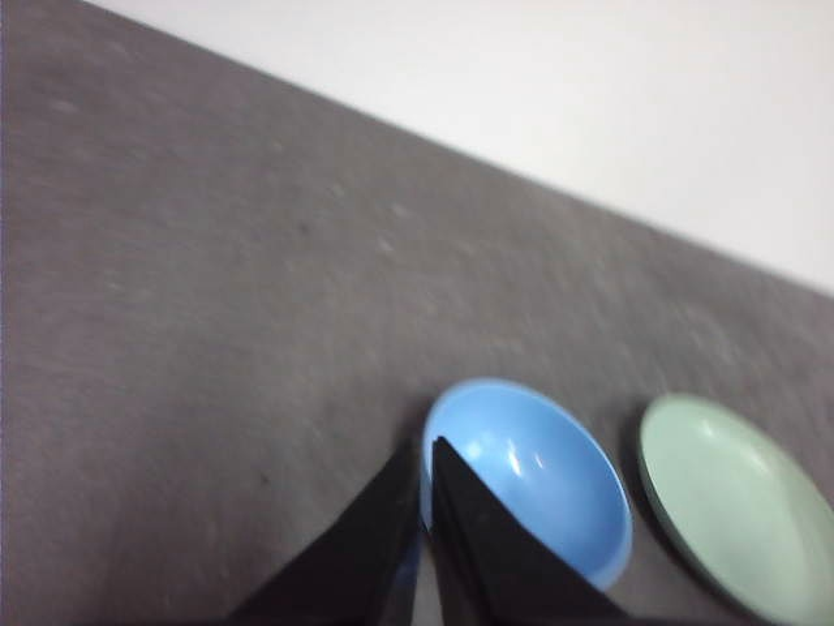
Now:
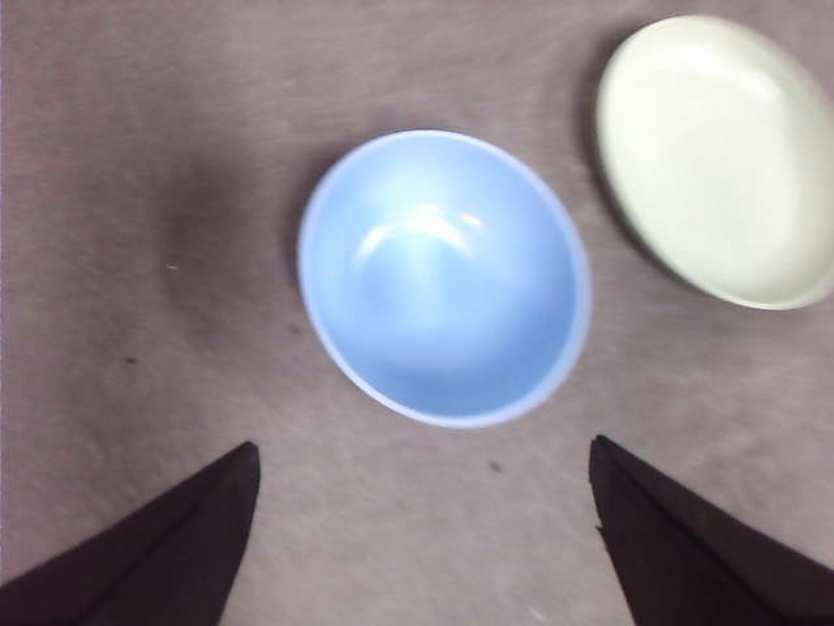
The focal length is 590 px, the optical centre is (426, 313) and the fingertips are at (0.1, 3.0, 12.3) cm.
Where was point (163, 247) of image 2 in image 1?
[318, 421]
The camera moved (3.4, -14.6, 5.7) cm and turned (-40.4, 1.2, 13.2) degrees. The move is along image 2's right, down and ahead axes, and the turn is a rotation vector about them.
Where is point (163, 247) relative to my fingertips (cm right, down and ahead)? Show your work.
In image 1: (318, 421)
Lens distortion: small
With the camera's turn undone = (318, 421) rotated by (40.4, -1.2, -13.2) degrees = (268, 5)
Disparity in y = 5 − 247 = -242 px
Pixels from centre = 5 − 313 = -308 px
Depth = (focal length × move down − pixels from centre × move ahead) ÷ disparity = (590 × (-14.6) − (-308) × 5.7) ÷ (-242) = (-8614 − (-1755.6)) ÷ (-242) = -6858.4 ÷ (-242) = 28.3 cm
Right of the camera = (x − centre x) × depth ÷ focal length = (163 − 426) × 28.3 ÷ 590 = -12.6 cm
Down from the camera = (y − centre y) × depth ÷ focal length = (247 − 313) × 28.3 ÷ 590 = -3.2 cm
From the fingertips = (right, down, depth) − fingertips = (-12.6, -3.2, 28.3) − (0.1, 3.0, 12.3) = (-12.7, -6.2, 16.0) cm
Between the fingers? no
